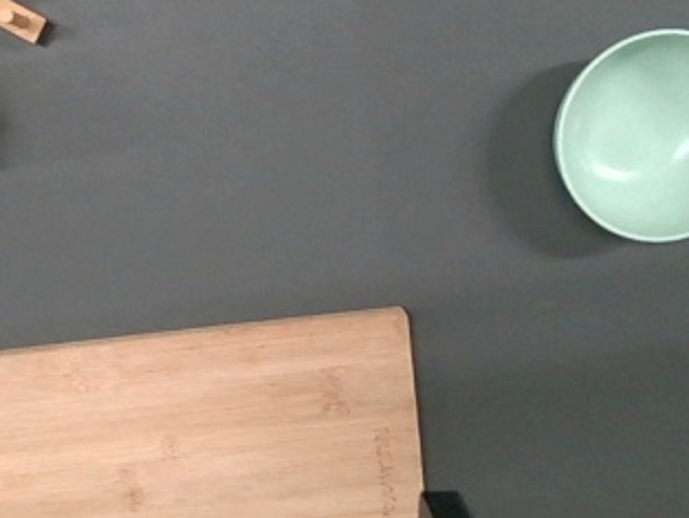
In camera coordinates, the surface at (67,318) has a depth of six hundred six millimetres.
The surface at (676,287) and the surface at (604,450) sit about one hundred thirty millimetres from each other.
The depth at the surface at (604,450) is six hundred sixty-four millimetres.
